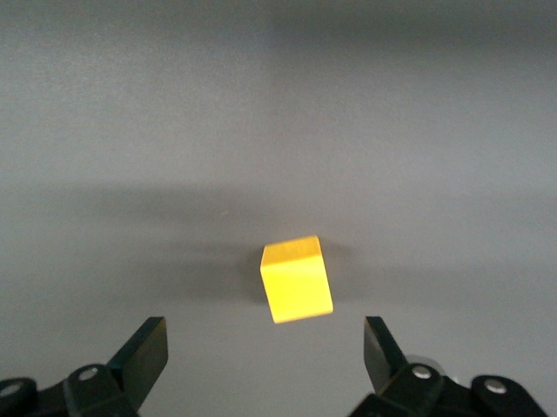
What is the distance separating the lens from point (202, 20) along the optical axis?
0.27m

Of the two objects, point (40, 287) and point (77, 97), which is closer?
point (77, 97)

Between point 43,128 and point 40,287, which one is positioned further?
point 40,287

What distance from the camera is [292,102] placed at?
281mm

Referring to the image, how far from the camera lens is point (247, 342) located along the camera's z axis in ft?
1.08

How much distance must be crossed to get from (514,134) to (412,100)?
95 mm

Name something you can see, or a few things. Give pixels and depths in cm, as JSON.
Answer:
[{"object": "block", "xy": [296, 279], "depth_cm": 25.7}]

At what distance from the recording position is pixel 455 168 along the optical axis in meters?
0.29

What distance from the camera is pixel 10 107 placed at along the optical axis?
0.926 feet

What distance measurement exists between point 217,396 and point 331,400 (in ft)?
0.39

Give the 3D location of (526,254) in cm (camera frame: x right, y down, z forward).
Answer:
(22.9, 4.1, 31.0)

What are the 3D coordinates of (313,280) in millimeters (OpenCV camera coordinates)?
(25, 54, 258)

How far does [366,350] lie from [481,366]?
27.1cm

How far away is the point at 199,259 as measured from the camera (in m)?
0.31

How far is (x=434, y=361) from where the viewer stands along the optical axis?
1.096ft

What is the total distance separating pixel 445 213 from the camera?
302 mm

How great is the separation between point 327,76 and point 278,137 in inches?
2.55

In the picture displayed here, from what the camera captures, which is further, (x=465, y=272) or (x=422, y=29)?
(x=465, y=272)
